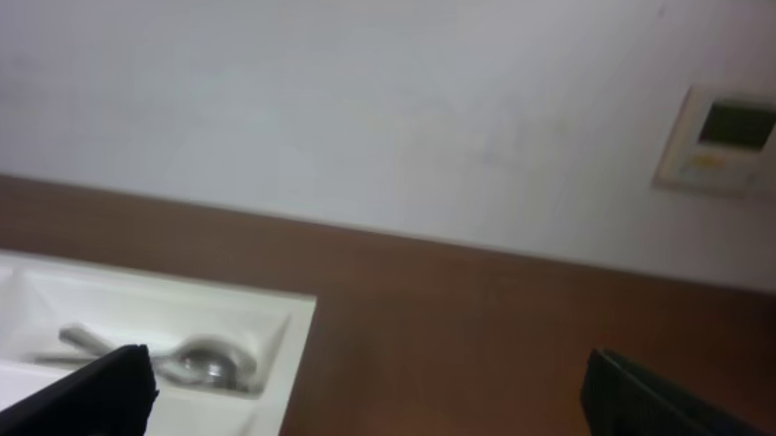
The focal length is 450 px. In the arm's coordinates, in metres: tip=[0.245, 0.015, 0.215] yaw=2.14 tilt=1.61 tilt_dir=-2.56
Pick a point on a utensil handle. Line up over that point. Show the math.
Utensil handle: at (77, 336)
Where the gripper would land: below the image
Error right in the image ≈ -0.227 m
Error up in the image ≈ 0.240 m
Image right, in the arm's axes = (cos(yaw), sin(yaw)) = (cos(2.14), sin(2.14)) = (-0.539, 0.842)
Image up, in the arm's axes = (-sin(yaw), cos(yaw)) = (-0.842, -0.539)
Move = error right * image right + error up * image up = -0.227 * (-0.539, 0.842) + 0.240 * (-0.842, -0.539) = (-0.080, -0.320) m
Target = tip + move = (0.245, 0.015) + (-0.080, -0.320) = (0.165, -0.305) m
Length of the move = sqrt((-0.080)^2 + (-0.320)^2) = 0.330 m
Lined up before moving (within 0.02 m)? 0.330 >= 0.02, so no
